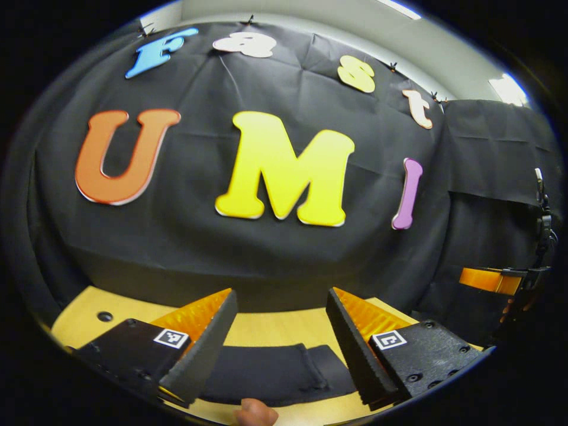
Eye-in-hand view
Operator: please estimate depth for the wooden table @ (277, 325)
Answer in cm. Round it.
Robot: 52 cm
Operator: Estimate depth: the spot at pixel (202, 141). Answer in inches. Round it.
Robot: 17 in
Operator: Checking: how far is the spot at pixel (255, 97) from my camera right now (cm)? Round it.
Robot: 46 cm
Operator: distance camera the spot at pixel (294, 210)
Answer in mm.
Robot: 539 mm
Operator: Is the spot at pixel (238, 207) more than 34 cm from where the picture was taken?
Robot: yes
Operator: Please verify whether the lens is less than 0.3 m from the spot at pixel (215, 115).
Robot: no
